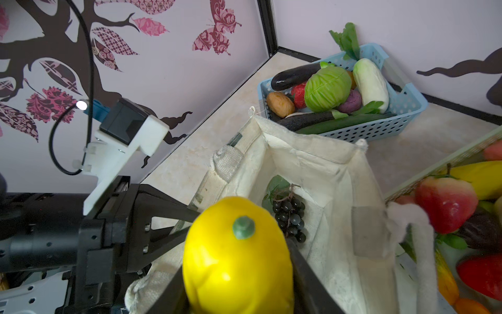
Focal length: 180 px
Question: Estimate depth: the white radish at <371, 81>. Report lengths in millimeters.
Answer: 392 millimeters

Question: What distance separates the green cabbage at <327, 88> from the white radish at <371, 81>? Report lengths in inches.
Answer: 4.8 inches

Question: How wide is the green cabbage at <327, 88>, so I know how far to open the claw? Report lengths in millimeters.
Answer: 88 millimeters

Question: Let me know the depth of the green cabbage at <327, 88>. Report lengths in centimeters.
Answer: 35.9 centimeters

